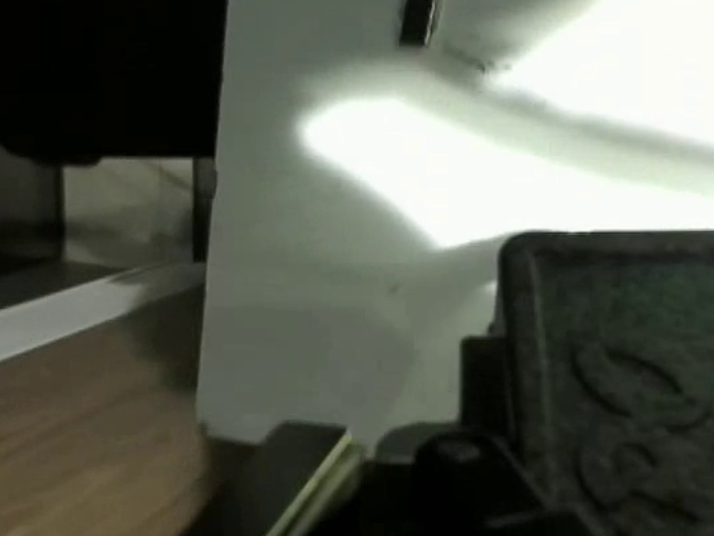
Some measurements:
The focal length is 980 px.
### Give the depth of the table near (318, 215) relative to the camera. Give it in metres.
0.336 metres

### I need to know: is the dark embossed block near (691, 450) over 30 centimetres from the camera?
No

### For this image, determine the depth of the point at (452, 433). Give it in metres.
0.126 metres

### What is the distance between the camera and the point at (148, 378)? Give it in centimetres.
94.7 centimetres

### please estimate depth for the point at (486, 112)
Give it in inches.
12.2 inches

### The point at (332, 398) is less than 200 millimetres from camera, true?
No

